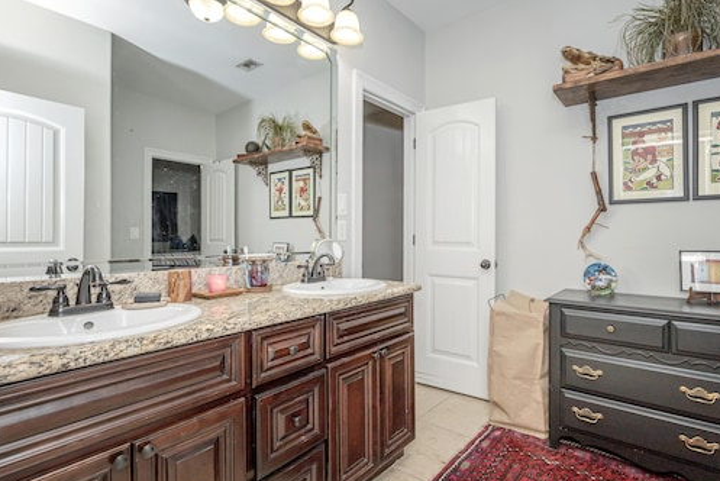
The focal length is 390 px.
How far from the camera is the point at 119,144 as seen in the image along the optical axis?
5.05 feet

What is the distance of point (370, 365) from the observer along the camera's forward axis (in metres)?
1.68

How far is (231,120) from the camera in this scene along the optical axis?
6.16 feet

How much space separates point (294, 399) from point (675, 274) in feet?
6.99

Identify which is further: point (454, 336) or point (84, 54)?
point (454, 336)

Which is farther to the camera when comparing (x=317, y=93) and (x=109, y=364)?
(x=317, y=93)

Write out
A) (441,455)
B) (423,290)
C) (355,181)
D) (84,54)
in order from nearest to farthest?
(84,54)
(441,455)
(355,181)
(423,290)

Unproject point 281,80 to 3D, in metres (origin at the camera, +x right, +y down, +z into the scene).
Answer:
(-0.39, -0.82, 2.12)

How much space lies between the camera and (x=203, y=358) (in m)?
1.13

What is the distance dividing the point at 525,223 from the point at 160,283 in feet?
7.19

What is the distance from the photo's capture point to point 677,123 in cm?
206

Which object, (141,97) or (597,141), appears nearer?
(141,97)

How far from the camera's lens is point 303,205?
7.30 feet

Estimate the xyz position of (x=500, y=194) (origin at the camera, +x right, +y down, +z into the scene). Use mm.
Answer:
(1011, -321, 2736)

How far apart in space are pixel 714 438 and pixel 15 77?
2.92 m

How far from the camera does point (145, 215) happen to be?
160cm

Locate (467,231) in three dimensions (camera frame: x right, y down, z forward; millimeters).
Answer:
(775, -62, 2745)

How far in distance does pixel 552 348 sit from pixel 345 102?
1.84 meters

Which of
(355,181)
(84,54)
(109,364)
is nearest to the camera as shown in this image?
(109,364)

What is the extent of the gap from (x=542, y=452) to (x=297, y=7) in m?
2.68

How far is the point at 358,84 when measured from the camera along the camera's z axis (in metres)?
2.48

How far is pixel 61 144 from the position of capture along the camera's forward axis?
1401mm

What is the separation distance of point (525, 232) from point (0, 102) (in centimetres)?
260
